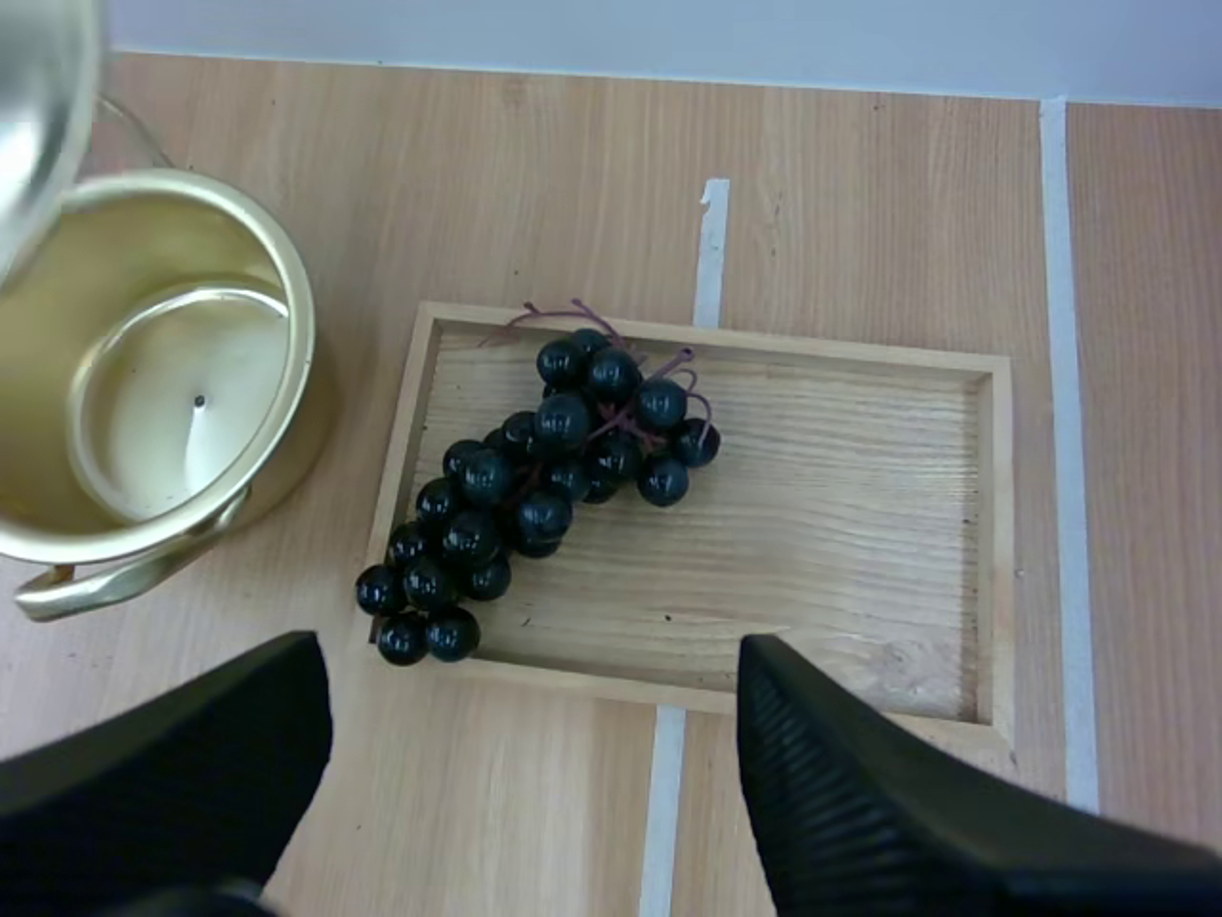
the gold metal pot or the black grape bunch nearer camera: the black grape bunch
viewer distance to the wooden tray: 31.8 cm
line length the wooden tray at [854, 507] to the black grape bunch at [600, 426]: 11.5 cm
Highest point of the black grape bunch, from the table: 6.8 cm
